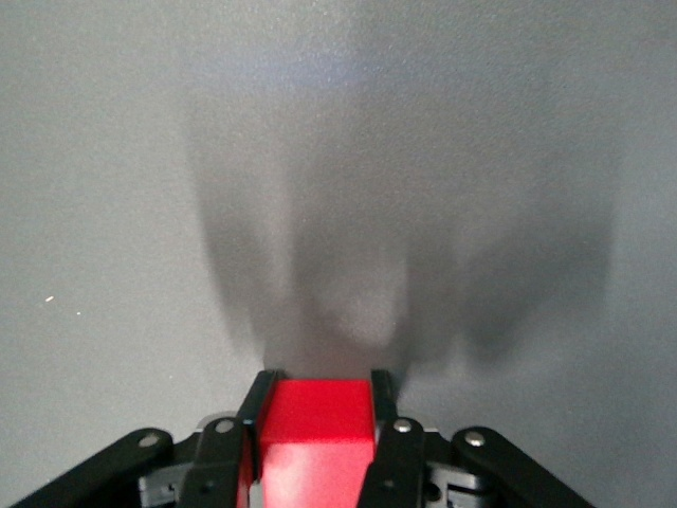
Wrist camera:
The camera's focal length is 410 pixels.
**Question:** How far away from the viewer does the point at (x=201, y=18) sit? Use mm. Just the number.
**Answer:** 122

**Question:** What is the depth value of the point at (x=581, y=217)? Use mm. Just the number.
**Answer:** 127

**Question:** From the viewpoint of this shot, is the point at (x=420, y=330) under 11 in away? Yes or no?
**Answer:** yes

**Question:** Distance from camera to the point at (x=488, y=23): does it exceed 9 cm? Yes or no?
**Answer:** yes

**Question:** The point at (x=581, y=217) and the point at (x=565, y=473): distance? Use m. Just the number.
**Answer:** 0.097

